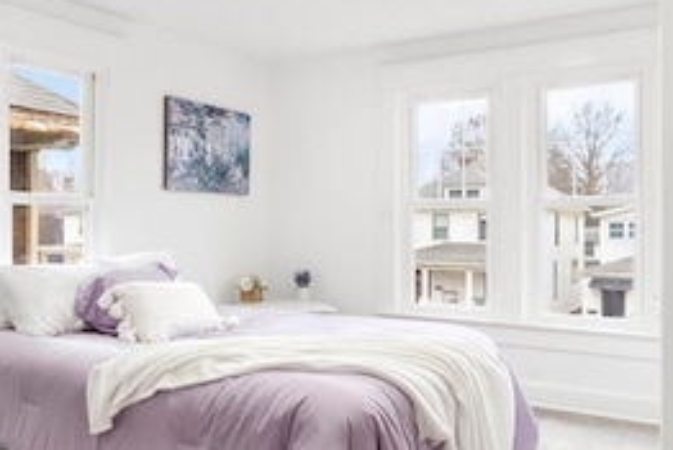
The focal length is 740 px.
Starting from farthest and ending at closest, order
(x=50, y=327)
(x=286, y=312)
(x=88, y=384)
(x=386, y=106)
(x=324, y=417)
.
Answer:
(x=386, y=106)
(x=286, y=312)
(x=50, y=327)
(x=88, y=384)
(x=324, y=417)

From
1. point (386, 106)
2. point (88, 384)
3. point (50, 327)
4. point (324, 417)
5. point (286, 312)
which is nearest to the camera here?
point (324, 417)

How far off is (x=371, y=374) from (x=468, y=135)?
9.82 feet

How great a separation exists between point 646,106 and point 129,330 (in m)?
3.26

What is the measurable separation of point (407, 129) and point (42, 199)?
2.62 meters

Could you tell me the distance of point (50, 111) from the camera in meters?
4.08

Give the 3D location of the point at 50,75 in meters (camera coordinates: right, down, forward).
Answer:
(-1.63, -0.84, 4.09)

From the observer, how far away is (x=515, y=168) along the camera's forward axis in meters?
5.00

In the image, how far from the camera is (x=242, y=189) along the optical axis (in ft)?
18.0

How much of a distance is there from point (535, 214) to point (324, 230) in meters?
1.53

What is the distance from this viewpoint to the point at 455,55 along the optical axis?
16.7 feet

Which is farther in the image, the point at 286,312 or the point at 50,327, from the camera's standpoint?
the point at 286,312

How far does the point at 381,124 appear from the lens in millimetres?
5377

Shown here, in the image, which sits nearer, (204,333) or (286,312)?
(204,333)

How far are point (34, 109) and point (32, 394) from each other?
1726mm

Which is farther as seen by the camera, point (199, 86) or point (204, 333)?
point (199, 86)

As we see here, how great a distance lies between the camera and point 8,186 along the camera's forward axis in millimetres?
3796

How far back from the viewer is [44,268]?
3.60m

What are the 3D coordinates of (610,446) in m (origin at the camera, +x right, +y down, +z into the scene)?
(1.43, 1.17, 4.04)

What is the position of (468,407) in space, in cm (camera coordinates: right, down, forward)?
(48, 68, 282)

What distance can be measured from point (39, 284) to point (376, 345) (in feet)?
5.51

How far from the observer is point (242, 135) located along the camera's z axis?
18.0ft

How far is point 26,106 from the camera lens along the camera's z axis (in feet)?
12.9
